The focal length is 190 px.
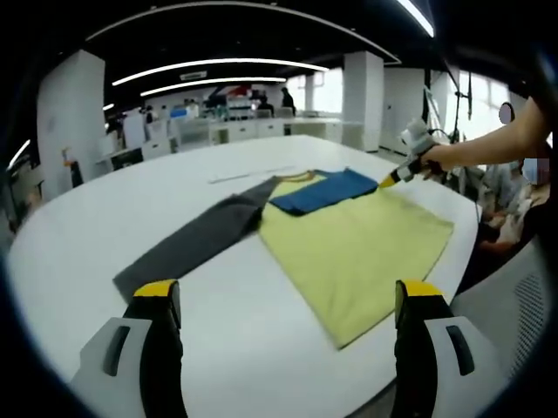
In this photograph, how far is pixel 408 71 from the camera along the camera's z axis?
9.970 ft

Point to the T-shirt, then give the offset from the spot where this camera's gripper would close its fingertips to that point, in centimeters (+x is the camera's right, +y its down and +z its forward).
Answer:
[358, 244], offset (12.0, 1.4, 15.7)

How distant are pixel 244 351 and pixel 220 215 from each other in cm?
25.8

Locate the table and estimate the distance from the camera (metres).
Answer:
(261, 348), 0.143 metres

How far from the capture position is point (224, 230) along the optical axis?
30.9 centimetres

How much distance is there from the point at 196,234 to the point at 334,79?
6.017 m

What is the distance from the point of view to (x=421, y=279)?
0.666ft

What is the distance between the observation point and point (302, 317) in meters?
0.178

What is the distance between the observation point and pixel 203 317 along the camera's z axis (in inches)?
6.67

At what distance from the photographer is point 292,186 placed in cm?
46.2

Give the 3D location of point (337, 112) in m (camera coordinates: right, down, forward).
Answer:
(1.511, -2.703, 4.833)

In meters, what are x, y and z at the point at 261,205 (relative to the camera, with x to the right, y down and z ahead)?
(-0.052, 0.001, 0.382)

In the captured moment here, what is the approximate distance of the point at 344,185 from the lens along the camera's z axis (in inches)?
18.45

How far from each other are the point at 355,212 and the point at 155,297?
0.364 metres

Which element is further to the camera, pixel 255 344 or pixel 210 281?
pixel 210 281

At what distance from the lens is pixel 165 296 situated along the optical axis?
73 millimetres

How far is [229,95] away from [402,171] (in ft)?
20.599

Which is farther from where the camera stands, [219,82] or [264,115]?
[219,82]

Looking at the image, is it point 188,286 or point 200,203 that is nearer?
point 188,286
